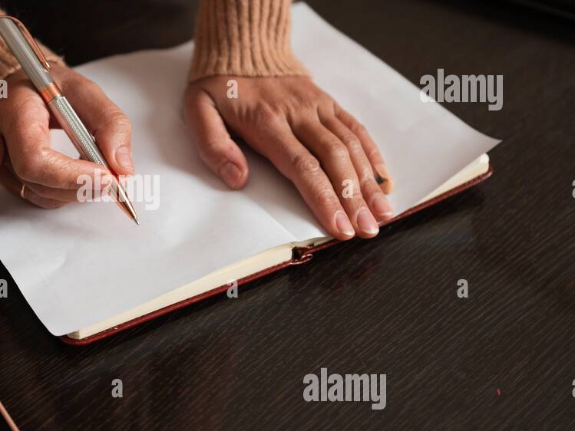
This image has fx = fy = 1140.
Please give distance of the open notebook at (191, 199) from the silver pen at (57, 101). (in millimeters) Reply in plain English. Taking depth into account, the open notebook at (191, 199) and the silver pen at (57, 101) are 86 mm apart.
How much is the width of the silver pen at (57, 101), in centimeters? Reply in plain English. The real width of the silver pen at (57, 101) is roughly 1.0 cm.
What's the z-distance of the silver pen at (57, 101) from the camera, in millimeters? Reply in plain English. The distance from the camera to the silver pen at (57, 101) is 586 mm.
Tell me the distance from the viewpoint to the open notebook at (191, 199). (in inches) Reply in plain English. The z-distance from the camera to the open notebook at (191, 199) is 23.3 in.
